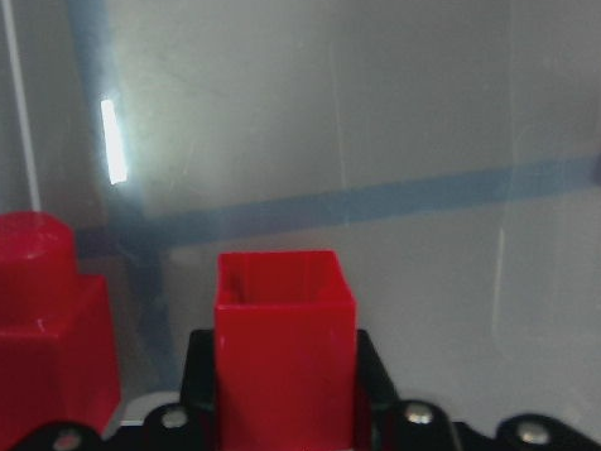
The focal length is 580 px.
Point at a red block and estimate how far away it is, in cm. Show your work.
Position in the image: (283, 336)
Opposite edges: (214, 353), (357, 353)
Size in the image = 357 - 214 = 143 px
Real size ~ 3.2 cm
Distance from the camera = focal length * real size / size in the image = 580 * 3.2 / 143 = 13.0 cm
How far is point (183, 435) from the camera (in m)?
0.108
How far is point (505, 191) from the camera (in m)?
0.163
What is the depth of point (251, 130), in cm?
15.8
